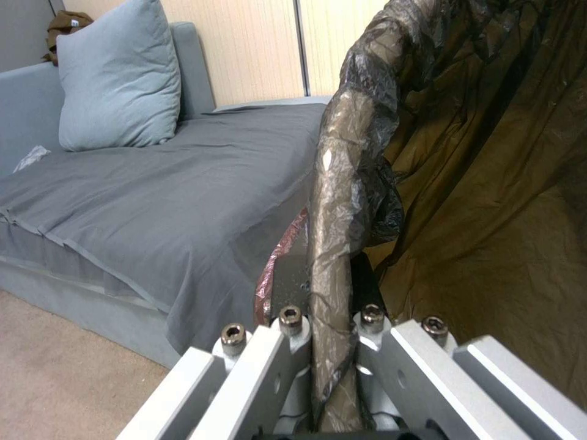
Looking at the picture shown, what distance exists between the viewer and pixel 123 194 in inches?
26.45

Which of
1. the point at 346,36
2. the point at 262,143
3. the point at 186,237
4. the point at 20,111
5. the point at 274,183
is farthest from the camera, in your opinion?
the point at 20,111

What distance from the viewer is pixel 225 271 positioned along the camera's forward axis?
47.6 cm

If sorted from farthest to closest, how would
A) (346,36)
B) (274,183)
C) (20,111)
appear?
(20,111) > (346,36) > (274,183)

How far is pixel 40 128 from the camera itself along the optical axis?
1193mm

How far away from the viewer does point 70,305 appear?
0.747 metres

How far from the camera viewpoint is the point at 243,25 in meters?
1.033

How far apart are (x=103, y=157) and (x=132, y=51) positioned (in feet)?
0.935

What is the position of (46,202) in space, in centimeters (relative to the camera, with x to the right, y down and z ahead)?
(-60.9, -4.1, 73.1)

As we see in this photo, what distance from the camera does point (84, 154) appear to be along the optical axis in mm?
1036

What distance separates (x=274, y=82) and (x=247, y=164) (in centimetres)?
48.9

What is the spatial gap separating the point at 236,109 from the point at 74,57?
0.657 meters

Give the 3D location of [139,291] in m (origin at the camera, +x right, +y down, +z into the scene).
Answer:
(-0.256, 0.085, 0.497)

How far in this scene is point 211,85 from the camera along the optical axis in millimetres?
1174

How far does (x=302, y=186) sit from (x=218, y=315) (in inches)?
12.20

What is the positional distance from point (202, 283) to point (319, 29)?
751 millimetres

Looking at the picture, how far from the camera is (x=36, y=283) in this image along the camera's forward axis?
78.4 cm

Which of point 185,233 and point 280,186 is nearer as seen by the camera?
point 185,233

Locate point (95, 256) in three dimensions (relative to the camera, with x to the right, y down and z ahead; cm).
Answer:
(-35.7, 4.4, 53.8)

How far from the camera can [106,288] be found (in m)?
0.564

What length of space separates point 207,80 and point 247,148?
516 mm

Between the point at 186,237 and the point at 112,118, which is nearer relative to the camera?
the point at 186,237

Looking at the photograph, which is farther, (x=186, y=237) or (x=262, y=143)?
(x=262, y=143)
